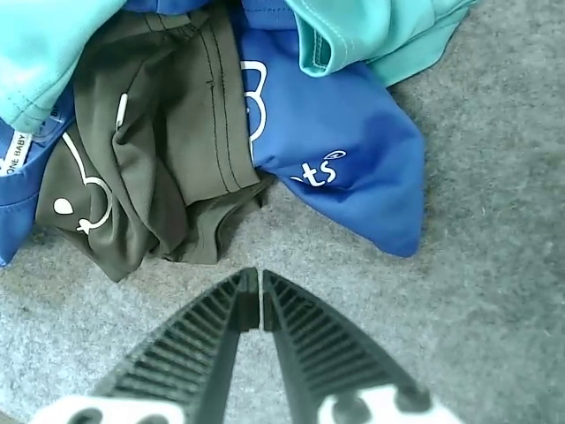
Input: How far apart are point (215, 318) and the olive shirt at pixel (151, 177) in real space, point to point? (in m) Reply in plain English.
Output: As the crow flies, point (215, 318) to the olive shirt at pixel (151, 177) is 0.116 meters.
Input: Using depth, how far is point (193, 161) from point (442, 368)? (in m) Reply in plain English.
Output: Between point (193, 161) and point (442, 368), the distance is 0.187 meters.
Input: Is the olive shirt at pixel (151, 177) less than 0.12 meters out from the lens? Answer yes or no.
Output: No.
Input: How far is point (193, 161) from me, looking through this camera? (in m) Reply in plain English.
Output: In this image, the depth of point (193, 161) is roughly 0.216 meters.
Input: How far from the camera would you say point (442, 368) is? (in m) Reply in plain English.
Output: The distance between the lens and point (442, 368) is 0.235 meters.
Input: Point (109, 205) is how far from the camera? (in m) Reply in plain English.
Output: Point (109, 205) is at a depth of 0.221 meters.
